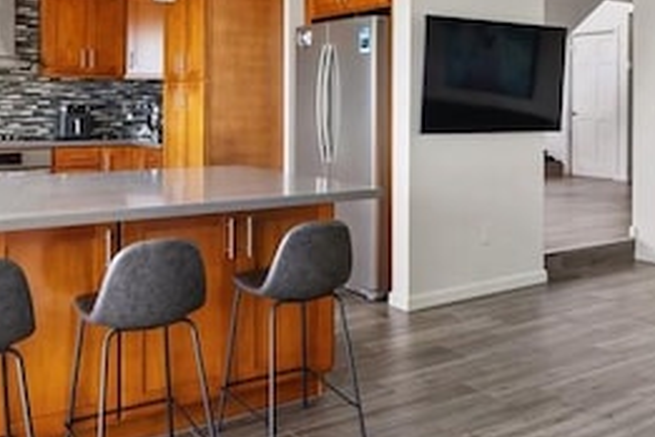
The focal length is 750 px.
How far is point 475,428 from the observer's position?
315 centimetres

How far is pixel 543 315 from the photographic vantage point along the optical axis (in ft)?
15.4

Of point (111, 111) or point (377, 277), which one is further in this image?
point (111, 111)

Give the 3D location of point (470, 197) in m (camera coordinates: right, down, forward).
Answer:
(0.93, -0.16, 4.96)

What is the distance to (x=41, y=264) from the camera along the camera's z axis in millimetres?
2660

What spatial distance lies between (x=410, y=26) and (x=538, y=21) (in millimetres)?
1092

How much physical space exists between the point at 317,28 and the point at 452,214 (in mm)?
1582

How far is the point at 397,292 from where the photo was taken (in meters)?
4.82

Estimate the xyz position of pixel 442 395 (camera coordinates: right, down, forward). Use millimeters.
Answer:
(506, 759, 3472)

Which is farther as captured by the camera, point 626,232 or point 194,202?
point 626,232

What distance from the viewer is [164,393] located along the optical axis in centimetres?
298

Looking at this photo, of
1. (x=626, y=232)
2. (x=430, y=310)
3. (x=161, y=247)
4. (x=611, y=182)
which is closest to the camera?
(x=161, y=247)

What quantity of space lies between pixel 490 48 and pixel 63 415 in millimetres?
3384

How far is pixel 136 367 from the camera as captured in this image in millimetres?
2911

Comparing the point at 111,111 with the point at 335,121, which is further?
the point at 111,111

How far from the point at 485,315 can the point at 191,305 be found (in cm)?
254

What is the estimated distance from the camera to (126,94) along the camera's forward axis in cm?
707

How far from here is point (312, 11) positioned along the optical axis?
538 centimetres

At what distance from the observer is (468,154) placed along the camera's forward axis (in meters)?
4.90

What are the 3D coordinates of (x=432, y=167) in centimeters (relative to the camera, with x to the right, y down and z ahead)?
(66, -34, 475)

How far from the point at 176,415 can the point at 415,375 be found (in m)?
1.18

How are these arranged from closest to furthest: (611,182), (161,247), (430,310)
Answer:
1. (161,247)
2. (430,310)
3. (611,182)

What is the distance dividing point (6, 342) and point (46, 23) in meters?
4.72
